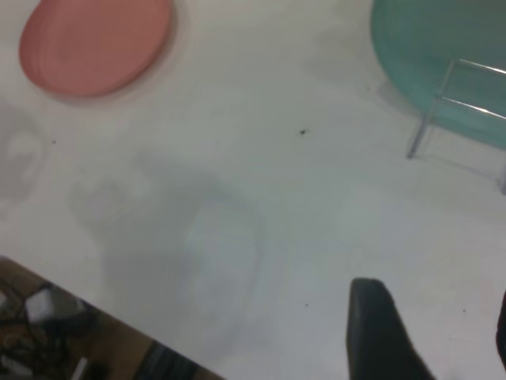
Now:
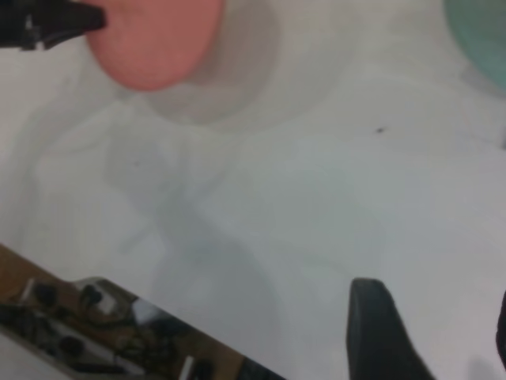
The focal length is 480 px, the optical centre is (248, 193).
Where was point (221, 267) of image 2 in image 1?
[138, 251]
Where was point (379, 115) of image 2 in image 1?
[303, 118]
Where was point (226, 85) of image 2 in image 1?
[159, 72]
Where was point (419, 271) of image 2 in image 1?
[328, 263]
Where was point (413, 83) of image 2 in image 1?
[337, 93]
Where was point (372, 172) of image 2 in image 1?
[293, 170]
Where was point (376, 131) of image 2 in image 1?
[300, 133]
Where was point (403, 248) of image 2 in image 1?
[315, 242]
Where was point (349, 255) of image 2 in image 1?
[266, 246]
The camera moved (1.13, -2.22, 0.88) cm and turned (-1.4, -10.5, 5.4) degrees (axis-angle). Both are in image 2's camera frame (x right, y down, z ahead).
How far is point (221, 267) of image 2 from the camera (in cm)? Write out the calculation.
Match in image 1: (138, 251)
Lens distortion: small
With the camera's turn undone = (138, 251) rotated by (1.4, 10.5, -5.4) degrees = (233, 244)
Disparity in y = 244 - 267 = -23 px
Pixels from centre = 244 - 193 = 51 px
Depth = (focal length * move down - pixels from centre * move ahead) / disparity = (480 * (-2.22) - 51 * 0.88) / (-23) = (-1065.6 - 44.88) / (-23) = -1110.48 / (-23) = 48.3 cm
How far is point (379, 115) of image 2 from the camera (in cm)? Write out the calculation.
Match in image 1: (303, 118)
Lens distortion: small
With the camera's turn undone = (303, 118) rotated by (1.4, 10.5, -5.4) degrees = (387, 94)
Disparity in y = 94 - 115 = -21 px
Pixels from centre = 94 - 193 = -99 px
Depth = (focal length * move down - pixels from centre * move ahead) / disparity = (480 * (-2.22) - (-99) * 0.88) / (-21) = (-1065.6 - (-87.12)) / (-21) = -978.48 / (-21) = 46.6 cm
